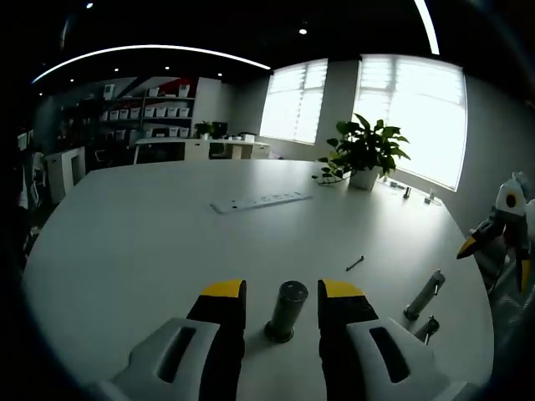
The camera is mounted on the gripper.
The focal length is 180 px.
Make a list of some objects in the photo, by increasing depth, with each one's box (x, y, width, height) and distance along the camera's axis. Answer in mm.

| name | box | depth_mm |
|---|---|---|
| metal cylinder | [264, 281, 44, 62] | 104 |
| white power strip | [211, 191, 101, 23] | 359 |
| green potted plant | [312, 114, 98, 76] | 706 |
| white desk | [134, 137, 136, 28] | 2453 |
| green potted plant | [194, 121, 20, 19] | 2788 |
| white storage bin | [145, 106, 10, 12] | 3294 |
| white storage bin | [179, 84, 11, 14] | 3690 |
| white storage bin | [167, 107, 11, 10] | 3751 |
| white storage bin | [180, 128, 10, 10] | 4175 |

